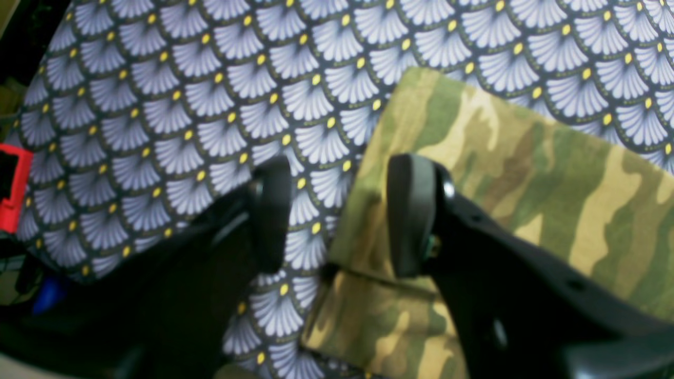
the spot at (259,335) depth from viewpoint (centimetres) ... 16.2
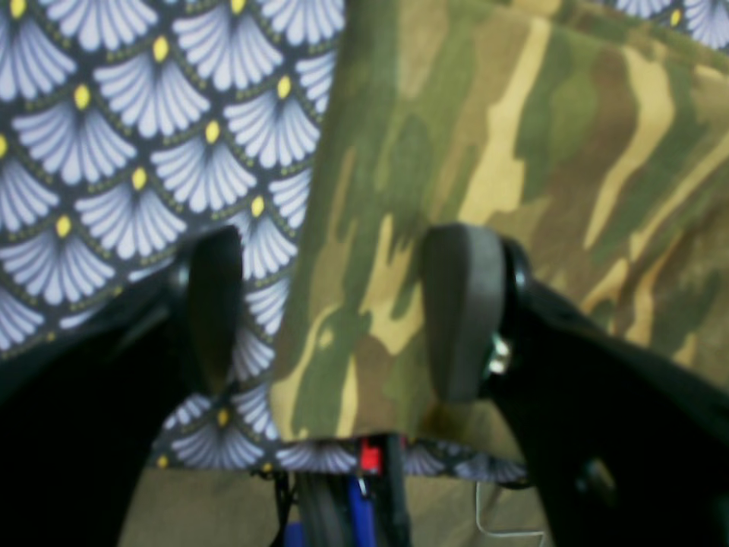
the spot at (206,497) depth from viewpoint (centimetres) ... 85.8
